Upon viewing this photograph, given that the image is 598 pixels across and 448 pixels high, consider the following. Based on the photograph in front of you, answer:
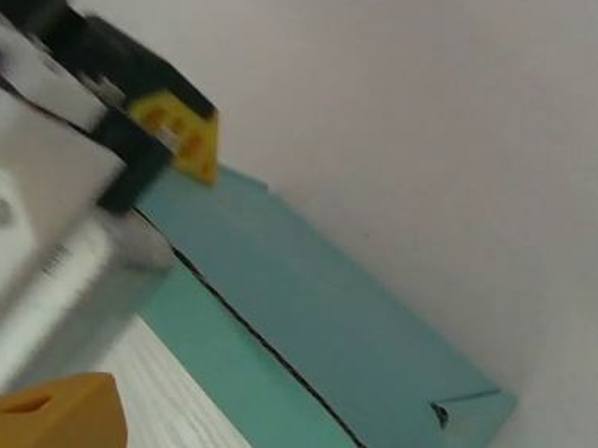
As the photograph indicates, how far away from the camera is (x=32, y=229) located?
10.7 centimetres

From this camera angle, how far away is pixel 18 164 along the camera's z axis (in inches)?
4.38

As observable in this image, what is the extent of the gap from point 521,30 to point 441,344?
153mm

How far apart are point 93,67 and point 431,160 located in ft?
0.529

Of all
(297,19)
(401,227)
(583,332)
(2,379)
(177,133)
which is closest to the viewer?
(2,379)

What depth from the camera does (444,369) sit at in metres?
0.215

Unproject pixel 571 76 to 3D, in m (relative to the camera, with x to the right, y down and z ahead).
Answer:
(0.123, -0.066, 0.262)

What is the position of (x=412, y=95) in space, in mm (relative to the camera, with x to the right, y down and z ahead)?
(55, -62, 291)

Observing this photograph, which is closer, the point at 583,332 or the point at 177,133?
the point at 177,133

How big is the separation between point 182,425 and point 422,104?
0.181 m

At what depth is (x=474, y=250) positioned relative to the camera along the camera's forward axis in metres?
0.258

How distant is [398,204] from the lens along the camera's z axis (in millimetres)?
277

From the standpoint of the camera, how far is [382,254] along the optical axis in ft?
0.895

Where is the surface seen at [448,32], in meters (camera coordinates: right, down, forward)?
(0.074, -0.095, 0.293)

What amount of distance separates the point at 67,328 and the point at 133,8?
1.045ft

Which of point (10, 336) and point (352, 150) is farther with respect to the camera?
point (352, 150)

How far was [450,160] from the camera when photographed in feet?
0.897

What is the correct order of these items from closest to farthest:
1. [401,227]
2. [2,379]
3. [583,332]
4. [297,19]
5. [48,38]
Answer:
[2,379]
[48,38]
[583,332]
[401,227]
[297,19]

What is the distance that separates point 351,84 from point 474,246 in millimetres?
105

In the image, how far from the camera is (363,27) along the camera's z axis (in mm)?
313

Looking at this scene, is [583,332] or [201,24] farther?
[201,24]

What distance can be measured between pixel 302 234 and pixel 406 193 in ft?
0.177

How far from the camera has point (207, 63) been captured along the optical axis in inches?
13.60
